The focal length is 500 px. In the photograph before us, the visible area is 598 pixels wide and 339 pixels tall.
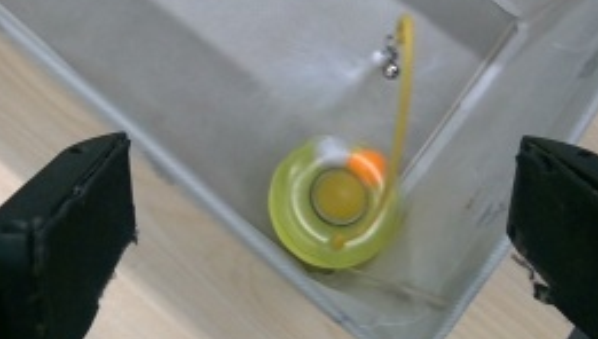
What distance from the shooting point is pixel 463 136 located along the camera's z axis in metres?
0.355

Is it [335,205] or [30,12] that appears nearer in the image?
[335,205]

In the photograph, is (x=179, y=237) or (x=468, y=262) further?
(x=179, y=237)

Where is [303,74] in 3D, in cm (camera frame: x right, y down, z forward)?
(0.3, -7.5, 38.7)

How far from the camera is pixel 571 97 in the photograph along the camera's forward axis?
216mm

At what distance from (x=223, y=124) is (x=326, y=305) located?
0.732ft

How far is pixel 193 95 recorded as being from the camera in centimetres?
38.0

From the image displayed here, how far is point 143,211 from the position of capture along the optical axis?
374mm

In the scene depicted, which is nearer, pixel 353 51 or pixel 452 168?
pixel 452 168

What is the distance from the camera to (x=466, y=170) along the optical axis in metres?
0.288

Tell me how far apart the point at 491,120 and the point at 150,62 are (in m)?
0.251

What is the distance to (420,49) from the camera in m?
0.394

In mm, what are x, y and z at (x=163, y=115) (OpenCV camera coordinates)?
(-104, -42, 376)

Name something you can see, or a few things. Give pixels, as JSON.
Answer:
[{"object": "yellow-green ring toy", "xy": [335, 200]}]

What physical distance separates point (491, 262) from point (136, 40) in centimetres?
31.0

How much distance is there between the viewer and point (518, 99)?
0.951 feet

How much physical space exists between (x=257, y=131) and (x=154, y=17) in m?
0.125

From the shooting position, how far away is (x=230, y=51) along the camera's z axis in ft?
1.264
